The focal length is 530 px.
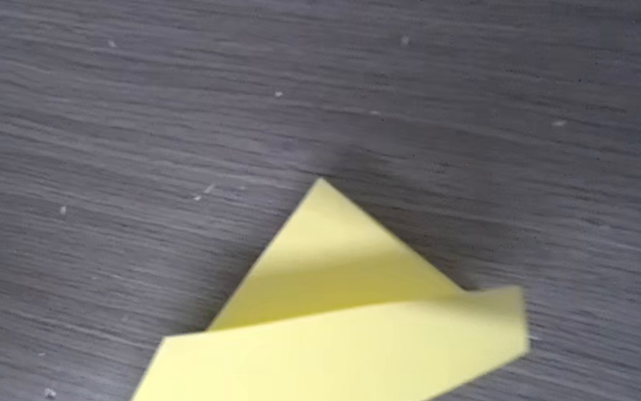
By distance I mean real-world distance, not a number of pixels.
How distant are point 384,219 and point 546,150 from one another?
0.05 metres

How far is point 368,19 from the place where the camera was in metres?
0.19

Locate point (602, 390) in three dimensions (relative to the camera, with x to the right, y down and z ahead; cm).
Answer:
(8.7, 5.7, 18.9)

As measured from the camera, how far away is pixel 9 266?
7.63 inches

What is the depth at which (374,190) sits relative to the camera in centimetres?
18.8

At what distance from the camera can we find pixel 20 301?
194 mm

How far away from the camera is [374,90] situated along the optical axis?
0.615 ft

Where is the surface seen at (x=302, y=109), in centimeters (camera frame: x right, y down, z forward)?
(-0.8, -2.9, 18.8)

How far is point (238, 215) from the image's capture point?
190 mm

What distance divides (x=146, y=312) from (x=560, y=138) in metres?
0.15

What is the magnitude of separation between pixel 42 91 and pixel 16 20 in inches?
1.11

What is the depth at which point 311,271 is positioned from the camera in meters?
0.18

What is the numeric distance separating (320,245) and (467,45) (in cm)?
7.7

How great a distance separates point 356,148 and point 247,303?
0.06m

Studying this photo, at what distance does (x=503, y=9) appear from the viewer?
0.19m

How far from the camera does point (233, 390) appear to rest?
0.18 meters

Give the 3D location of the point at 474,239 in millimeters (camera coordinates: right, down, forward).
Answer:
(48, 12, 188)

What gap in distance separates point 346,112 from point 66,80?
0.11m
